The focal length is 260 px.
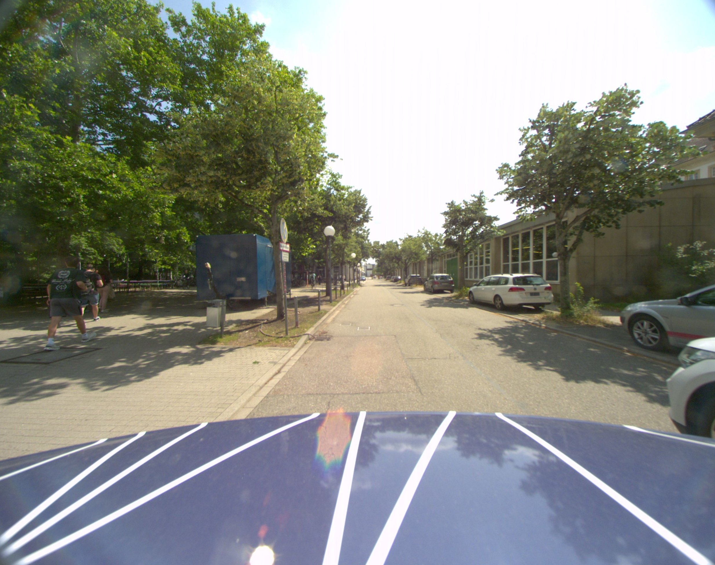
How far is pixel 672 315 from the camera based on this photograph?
14.3ft

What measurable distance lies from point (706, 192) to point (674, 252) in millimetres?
4362

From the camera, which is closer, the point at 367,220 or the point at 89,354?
the point at 89,354

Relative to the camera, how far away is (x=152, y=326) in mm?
8166

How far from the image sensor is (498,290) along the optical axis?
1063 cm

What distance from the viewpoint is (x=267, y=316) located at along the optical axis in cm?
999

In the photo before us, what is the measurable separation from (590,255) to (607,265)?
2.79 feet

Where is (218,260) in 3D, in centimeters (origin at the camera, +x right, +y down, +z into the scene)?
(-545, -89, 1054)

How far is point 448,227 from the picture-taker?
16967mm

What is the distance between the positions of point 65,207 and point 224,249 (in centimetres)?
447

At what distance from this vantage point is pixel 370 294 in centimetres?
2193

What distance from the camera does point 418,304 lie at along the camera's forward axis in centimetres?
1462

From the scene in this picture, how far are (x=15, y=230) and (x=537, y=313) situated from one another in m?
18.6

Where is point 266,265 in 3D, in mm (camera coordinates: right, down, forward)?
(-3877, -757, 11504)

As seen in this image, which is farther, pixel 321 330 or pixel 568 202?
pixel 568 202

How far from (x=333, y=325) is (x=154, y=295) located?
16253 millimetres

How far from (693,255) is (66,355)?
18.4m

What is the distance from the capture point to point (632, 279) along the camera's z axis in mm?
10939

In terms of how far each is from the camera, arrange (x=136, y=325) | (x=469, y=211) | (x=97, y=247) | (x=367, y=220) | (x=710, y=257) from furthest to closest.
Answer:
(x=97, y=247) → (x=367, y=220) → (x=469, y=211) → (x=710, y=257) → (x=136, y=325)

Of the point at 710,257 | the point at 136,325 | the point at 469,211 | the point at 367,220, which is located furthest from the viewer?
the point at 367,220

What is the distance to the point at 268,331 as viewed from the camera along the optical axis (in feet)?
24.8

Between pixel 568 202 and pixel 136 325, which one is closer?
pixel 136 325

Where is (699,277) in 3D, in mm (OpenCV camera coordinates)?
(11620, -166, 8682)
